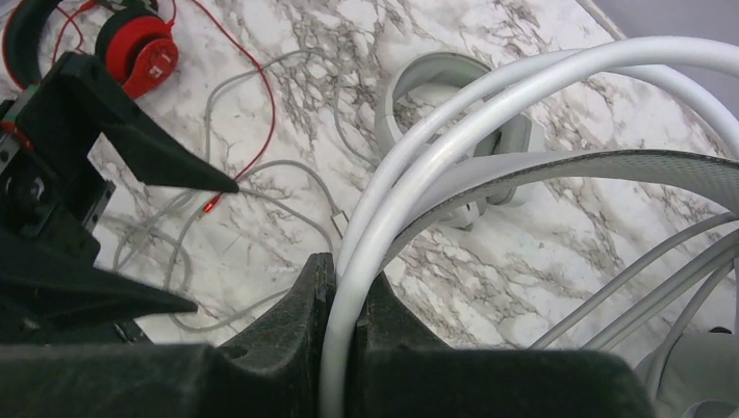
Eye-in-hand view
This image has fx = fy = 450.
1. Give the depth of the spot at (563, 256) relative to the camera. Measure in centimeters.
56.5 cm
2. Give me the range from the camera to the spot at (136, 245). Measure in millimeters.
523 mm
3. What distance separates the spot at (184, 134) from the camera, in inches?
21.6 in
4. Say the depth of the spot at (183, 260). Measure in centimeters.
52.5 cm
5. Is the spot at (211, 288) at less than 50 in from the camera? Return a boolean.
true
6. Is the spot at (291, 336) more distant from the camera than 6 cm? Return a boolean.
true
